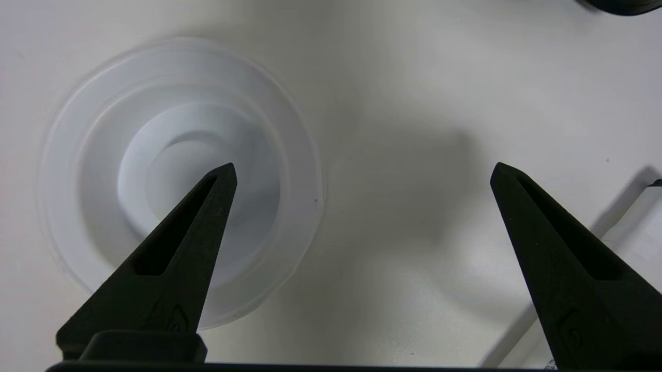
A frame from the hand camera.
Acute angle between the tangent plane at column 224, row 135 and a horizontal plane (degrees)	15
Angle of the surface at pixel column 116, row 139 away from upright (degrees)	32
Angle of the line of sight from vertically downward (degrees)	2
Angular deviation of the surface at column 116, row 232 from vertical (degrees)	39
